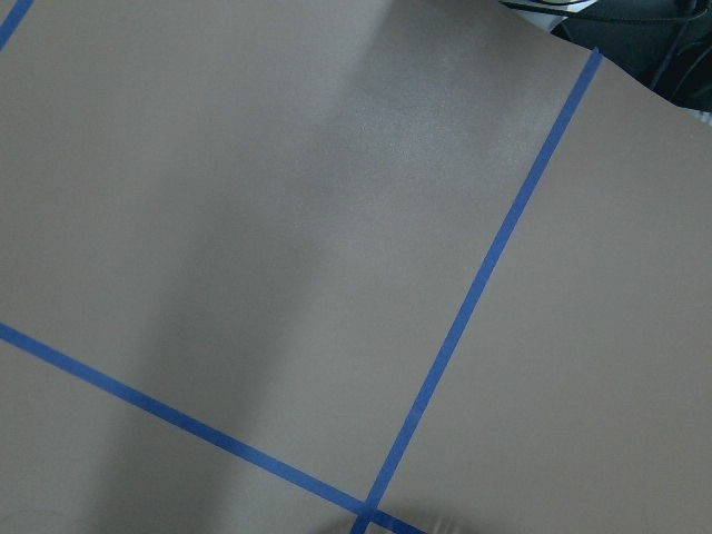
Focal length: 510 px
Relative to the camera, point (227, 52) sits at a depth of 388 millimeters.
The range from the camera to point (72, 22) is 378 millimeters.
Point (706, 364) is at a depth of 411 millimeters.
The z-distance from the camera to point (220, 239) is 378 millimeters.
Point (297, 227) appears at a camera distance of 385 millimeters.
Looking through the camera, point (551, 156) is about 409 millimeters away.
